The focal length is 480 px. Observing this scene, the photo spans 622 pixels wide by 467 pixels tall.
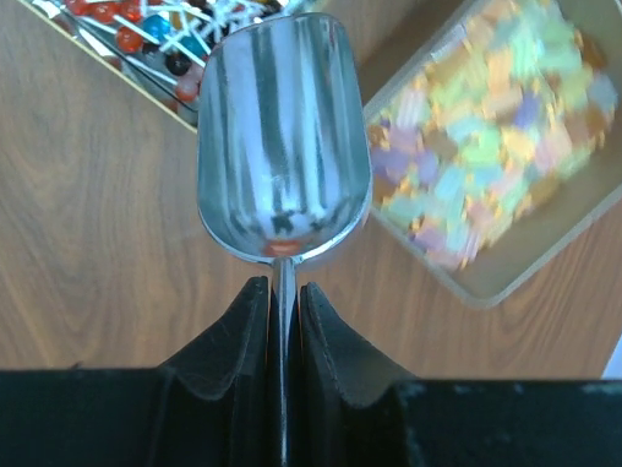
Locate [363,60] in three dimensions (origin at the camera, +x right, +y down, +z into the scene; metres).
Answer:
(0.034, -0.113, 0.316)

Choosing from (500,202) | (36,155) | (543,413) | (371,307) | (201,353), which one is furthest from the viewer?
(371,307)

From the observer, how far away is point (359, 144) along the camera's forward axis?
15.4 cm

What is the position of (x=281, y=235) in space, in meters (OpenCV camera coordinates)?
(-0.009, 0.001, 0.145)

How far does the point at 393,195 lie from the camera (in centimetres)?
35.6

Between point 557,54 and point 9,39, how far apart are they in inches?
13.77

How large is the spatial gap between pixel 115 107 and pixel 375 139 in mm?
169

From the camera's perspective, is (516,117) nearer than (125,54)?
No

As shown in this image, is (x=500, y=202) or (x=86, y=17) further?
(x=500, y=202)

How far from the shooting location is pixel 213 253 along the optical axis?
1.162 feet

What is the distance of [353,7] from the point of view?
0.981 ft

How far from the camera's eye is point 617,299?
49.5 centimetres

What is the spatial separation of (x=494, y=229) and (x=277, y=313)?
31.9 centimetres

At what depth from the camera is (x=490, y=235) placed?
15.66 inches

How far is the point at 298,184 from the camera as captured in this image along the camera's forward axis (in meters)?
0.149

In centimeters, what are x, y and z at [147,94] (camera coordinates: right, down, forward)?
(-9.7, -8.2, 28.0)

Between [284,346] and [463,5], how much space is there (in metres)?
0.231

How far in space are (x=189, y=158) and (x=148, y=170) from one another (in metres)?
0.028

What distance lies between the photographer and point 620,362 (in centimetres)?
52.5

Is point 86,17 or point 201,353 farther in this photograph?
point 86,17

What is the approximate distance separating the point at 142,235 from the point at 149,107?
0.091 m

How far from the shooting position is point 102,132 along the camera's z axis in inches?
11.59

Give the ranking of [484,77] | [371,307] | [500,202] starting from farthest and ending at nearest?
[371,307], [500,202], [484,77]
